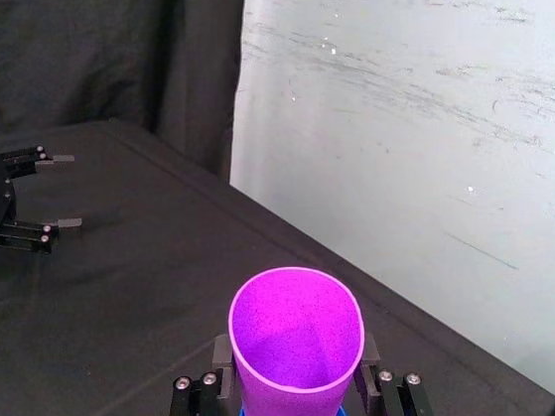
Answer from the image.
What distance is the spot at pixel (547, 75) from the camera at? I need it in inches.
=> Approx. 19.8 inches
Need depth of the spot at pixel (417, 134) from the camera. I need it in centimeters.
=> Approx. 65.0 centimeters
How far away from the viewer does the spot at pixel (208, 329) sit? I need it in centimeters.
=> Approx. 37.1 centimeters
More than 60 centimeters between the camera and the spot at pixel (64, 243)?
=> No
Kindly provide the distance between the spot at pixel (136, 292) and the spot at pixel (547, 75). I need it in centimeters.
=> Approx. 55.8 centimeters
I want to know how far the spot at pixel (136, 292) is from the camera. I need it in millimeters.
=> Approx. 401 millimeters
